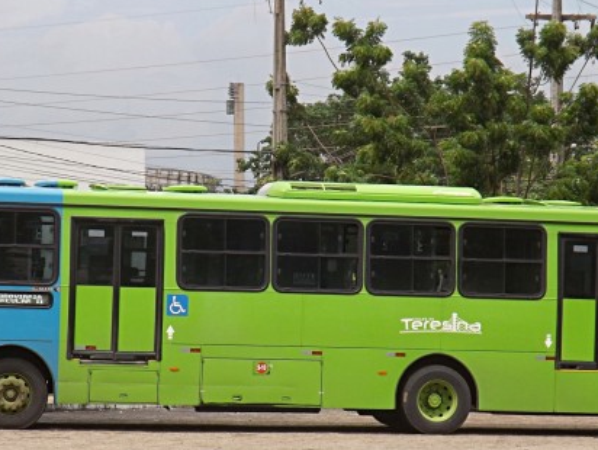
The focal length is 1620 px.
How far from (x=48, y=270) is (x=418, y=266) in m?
4.99

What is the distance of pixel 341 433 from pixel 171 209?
12.5 feet

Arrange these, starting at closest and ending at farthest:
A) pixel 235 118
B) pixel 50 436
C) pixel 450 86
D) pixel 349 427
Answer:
pixel 50 436, pixel 349 427, pixel 450 86, pixel 235 118

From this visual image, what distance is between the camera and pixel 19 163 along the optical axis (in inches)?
2563

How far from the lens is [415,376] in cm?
2193

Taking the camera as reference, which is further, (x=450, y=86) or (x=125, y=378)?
(x=450, y=86)

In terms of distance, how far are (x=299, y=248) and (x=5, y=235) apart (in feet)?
12.8

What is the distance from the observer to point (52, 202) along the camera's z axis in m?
21.1

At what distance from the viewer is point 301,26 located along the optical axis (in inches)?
1336

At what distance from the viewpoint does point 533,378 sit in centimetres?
2208

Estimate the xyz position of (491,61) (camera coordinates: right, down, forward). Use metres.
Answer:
(3.71, -3.15, 31.38)

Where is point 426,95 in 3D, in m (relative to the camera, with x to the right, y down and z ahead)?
(2.71, -2.77, 34.69)

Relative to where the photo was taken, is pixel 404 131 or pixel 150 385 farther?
pixel 404 131

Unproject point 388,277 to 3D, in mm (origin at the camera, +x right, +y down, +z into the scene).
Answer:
(1208, 718, 21955)

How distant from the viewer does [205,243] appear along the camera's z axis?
21480 millimetres

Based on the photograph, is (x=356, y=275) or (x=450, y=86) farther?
(x=450, y=86)

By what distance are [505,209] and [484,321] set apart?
61.7 inches

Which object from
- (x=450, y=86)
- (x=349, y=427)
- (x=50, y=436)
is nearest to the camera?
(x=50, y=436)

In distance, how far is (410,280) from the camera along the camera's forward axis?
22.0m

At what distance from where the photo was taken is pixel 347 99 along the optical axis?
66682mm

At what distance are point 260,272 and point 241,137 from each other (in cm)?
4641

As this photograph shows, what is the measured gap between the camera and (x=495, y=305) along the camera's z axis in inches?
871

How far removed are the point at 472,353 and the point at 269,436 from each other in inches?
122
